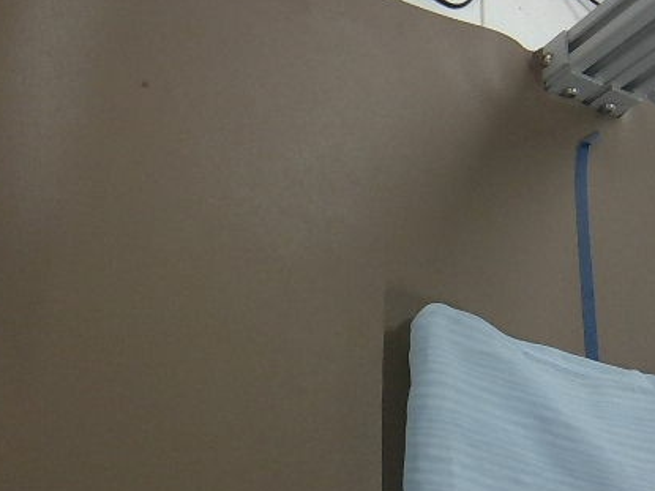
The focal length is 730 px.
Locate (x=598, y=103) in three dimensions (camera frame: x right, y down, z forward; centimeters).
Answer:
(17.6, -9.2, 49.7)

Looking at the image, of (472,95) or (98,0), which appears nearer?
(98,0)

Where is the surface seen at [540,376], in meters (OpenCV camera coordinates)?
(0.112, 0.069, 0.390)

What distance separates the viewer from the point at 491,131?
0.46 metres

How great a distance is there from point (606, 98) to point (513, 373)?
8.43 inches

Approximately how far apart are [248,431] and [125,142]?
14.6cm

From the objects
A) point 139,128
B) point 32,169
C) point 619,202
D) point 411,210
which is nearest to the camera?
point 32,169

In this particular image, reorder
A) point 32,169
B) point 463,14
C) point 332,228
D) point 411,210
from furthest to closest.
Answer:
point 463,14 → point 411,210 → point 332,228 → point 32,169

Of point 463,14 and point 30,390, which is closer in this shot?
point 30,390

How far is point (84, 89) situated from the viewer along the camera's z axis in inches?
13.58

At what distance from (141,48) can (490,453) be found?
0.866 ft

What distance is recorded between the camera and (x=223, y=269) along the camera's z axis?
1.127ft

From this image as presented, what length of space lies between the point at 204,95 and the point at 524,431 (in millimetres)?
236

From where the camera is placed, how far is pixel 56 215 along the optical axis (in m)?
0.32

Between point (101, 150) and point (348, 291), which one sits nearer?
point (101, 150)

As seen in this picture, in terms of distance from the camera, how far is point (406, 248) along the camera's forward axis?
0.40 meters

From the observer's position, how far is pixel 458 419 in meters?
0.35

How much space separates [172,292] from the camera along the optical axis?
32.8 cm

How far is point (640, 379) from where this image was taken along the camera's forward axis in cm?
43.0

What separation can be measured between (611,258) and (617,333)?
0.05m

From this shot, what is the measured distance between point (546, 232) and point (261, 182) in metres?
0.18

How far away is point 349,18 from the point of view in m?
0.44

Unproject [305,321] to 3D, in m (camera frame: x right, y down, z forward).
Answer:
(-0.011, 0.037, 0.354)
